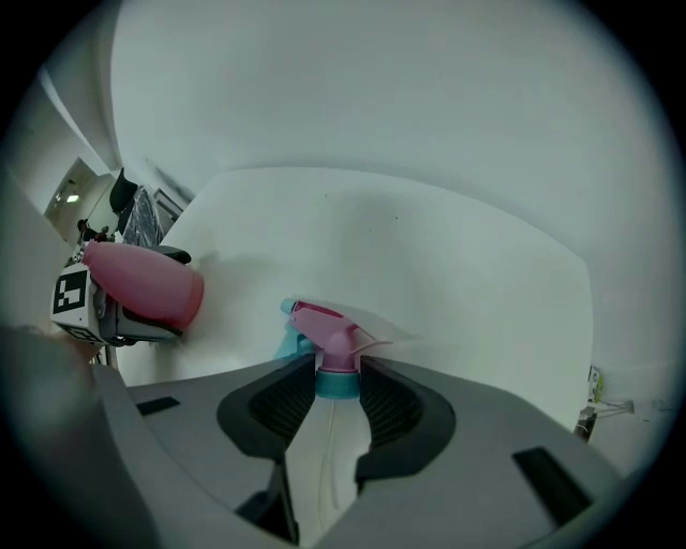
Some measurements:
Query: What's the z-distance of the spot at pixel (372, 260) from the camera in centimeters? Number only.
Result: 16.1
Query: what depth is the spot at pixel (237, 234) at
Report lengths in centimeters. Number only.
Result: 21.2
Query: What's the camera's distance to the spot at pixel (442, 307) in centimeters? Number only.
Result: 13.2
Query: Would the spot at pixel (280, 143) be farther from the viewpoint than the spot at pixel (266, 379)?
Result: Yes
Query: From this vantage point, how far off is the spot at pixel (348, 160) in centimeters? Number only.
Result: 21.4
